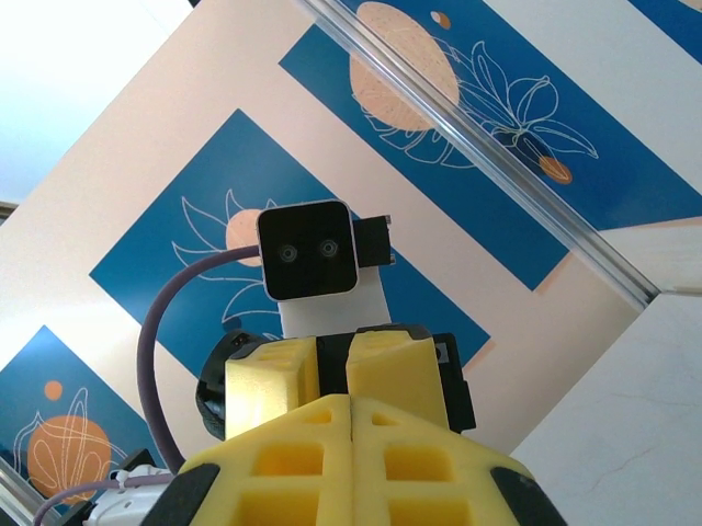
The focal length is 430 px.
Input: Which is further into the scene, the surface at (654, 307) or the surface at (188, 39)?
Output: The surface at (188, 39), it's more distant.
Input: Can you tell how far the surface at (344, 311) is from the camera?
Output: Somewhere near 197 mm.
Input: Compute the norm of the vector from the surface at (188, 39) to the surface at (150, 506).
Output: About 774 mm.
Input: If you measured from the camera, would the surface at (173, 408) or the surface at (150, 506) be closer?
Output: The surface at (150, 506) is nearer.
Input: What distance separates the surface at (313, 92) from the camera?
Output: Close to 782 mm.
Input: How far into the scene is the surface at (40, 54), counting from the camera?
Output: Its depth is about 1863 mm.
